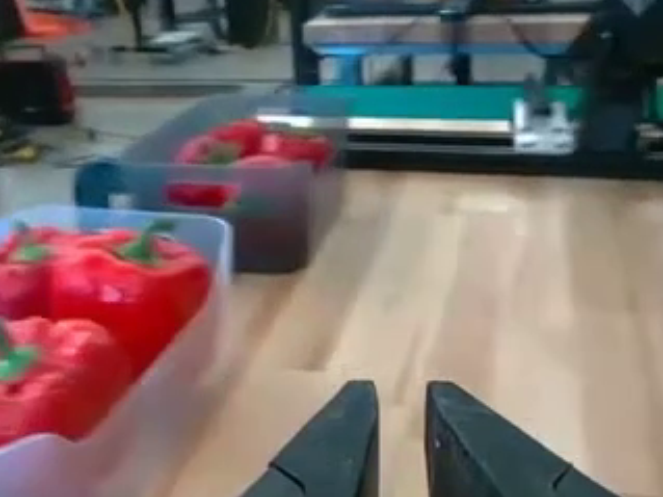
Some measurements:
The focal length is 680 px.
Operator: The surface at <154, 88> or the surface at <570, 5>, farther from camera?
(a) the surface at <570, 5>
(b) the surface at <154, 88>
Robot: b
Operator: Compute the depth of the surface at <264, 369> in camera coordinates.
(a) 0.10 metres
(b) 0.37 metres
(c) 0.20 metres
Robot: b
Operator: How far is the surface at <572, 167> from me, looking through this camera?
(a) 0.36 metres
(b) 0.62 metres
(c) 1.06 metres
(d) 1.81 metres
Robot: b
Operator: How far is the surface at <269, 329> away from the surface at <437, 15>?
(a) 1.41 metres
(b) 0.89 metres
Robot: a
